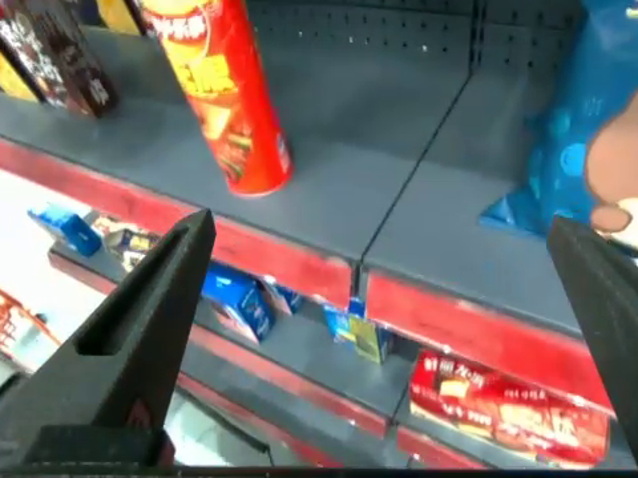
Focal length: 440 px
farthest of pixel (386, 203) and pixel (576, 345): Pixel (386, 203).
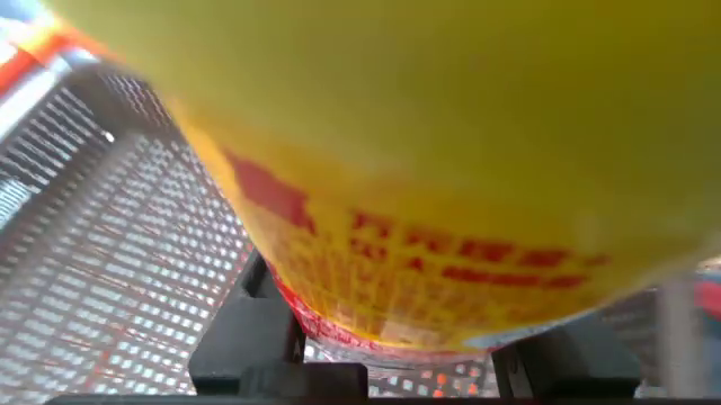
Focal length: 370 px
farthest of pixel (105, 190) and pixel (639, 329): Pixel (105, 190).
